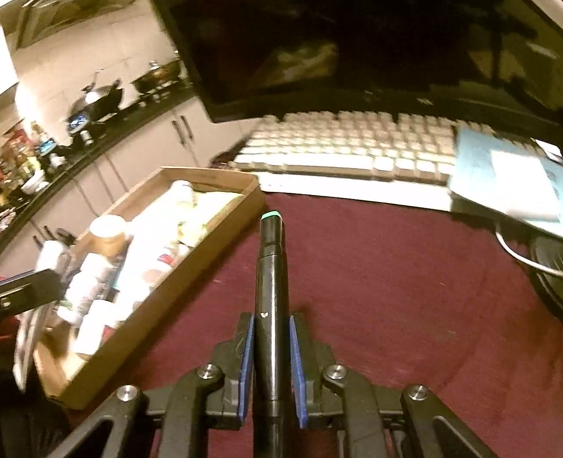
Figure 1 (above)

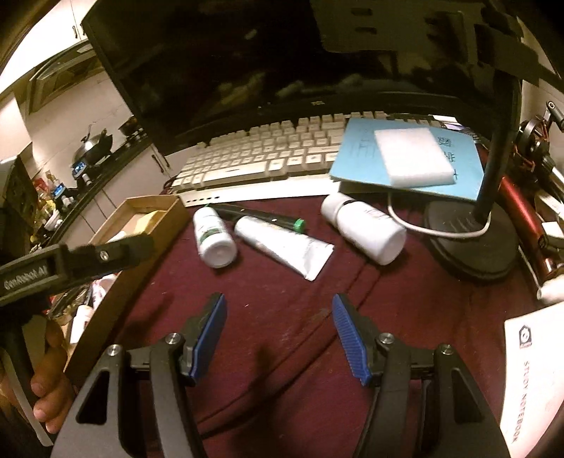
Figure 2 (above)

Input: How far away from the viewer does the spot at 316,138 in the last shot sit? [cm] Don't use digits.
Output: Twenty-seven centimetres
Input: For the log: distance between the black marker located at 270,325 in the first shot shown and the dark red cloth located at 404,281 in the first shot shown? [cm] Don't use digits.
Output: Thirteen centimetres
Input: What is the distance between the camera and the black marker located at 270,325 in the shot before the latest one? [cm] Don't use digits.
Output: Eleven centimetres
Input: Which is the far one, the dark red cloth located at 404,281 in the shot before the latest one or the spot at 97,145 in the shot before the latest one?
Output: The spot at 97,145 in the shot before the latest one
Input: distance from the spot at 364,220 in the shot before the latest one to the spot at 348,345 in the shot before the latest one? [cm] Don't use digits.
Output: Thirteen centimetres
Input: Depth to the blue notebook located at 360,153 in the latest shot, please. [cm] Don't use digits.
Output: Twenty-one centimetres
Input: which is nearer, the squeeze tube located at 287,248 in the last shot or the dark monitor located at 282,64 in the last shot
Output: The squeeze tube
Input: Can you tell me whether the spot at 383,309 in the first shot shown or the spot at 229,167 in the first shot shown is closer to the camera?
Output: The spot at 383,309 in the first shot shown
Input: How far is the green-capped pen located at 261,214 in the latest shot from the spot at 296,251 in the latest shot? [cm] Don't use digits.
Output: Six centimetres
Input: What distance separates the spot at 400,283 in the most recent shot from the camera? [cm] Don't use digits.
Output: Fourteen centimetres
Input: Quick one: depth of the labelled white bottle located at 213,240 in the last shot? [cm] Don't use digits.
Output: Nineteen centimetres
